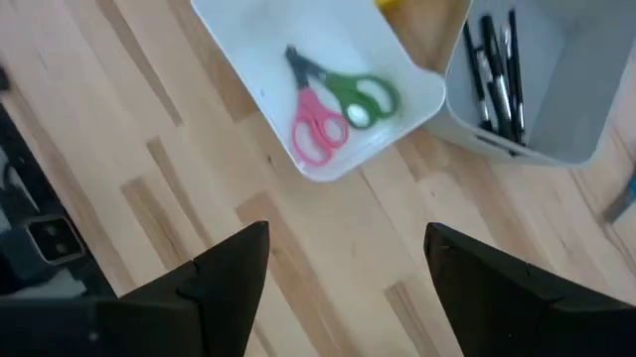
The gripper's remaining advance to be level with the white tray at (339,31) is 27 cm.
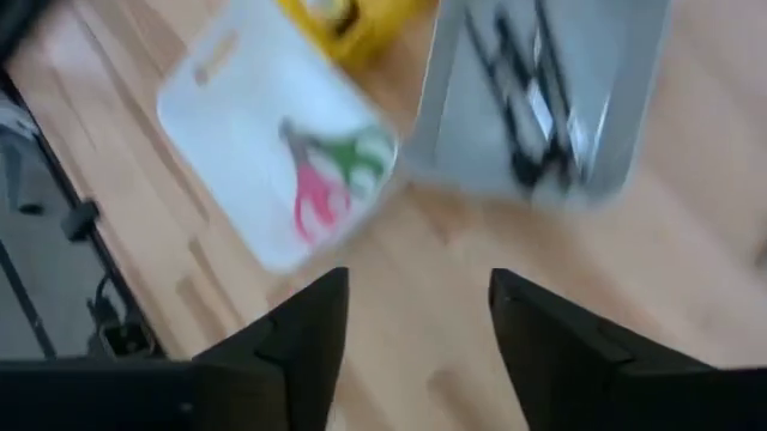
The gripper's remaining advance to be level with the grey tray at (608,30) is 23 cm.
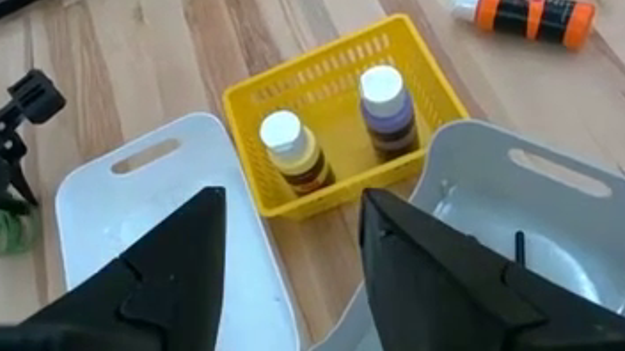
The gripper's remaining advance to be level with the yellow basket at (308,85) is 35 cm.
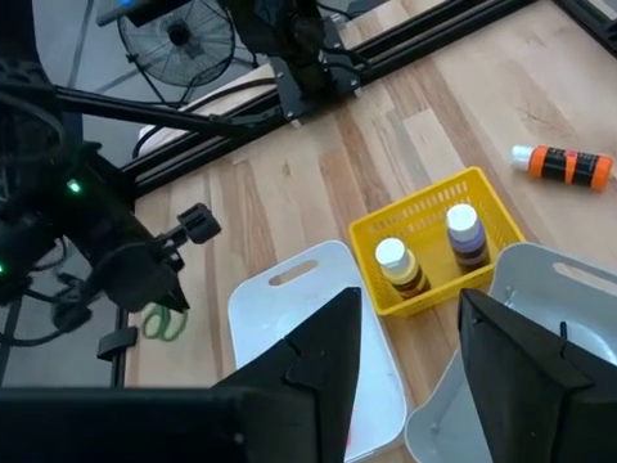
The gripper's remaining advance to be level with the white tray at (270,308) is 31 cm.
